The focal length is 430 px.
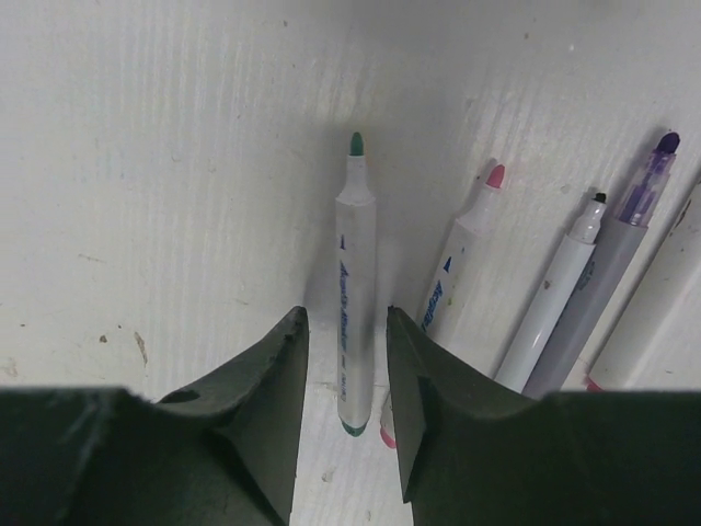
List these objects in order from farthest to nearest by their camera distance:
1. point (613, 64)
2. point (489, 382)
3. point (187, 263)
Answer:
point (187, 263) → point (613, 64) → point (489, 382)

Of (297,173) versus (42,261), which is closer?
(297,173)

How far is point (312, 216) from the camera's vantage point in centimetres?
14.0

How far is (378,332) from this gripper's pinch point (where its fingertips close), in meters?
0.014

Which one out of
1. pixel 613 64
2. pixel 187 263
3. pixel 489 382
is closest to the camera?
pixel 489 382

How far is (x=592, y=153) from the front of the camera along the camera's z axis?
122 mm

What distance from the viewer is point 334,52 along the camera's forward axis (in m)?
0.120

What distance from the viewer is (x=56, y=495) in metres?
0.030

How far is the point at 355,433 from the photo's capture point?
0.537 ft

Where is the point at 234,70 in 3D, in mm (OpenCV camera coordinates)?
(-35, -58, 125)

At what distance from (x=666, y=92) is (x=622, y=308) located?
6.6cm

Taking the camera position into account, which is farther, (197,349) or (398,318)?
(197,349)

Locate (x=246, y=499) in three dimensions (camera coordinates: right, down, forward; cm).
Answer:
(-1.7, 3.7, 6.8)

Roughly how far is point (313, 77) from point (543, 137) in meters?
0.069

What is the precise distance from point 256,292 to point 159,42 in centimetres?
8.4

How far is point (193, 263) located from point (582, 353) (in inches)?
5.54

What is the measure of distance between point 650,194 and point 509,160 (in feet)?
0.129

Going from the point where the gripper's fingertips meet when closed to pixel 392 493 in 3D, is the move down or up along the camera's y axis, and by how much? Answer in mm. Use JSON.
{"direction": "down", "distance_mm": 84}

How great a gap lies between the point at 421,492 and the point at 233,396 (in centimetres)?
3.8

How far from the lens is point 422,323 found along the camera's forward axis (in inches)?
5.74

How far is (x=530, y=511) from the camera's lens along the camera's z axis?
3.9 centimetres

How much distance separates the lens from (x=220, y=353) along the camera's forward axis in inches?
6.63

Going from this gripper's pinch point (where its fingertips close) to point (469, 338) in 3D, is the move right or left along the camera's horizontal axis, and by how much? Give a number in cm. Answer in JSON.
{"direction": "right", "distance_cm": 4.3}

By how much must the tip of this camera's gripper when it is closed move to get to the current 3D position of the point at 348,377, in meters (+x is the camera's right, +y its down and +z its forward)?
(0.000, 0.023, 0.005)

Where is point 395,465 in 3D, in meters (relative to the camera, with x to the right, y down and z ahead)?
(0.019, 0.085, 0.182)

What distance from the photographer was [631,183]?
0.399ft

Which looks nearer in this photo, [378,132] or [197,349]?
[378,132]
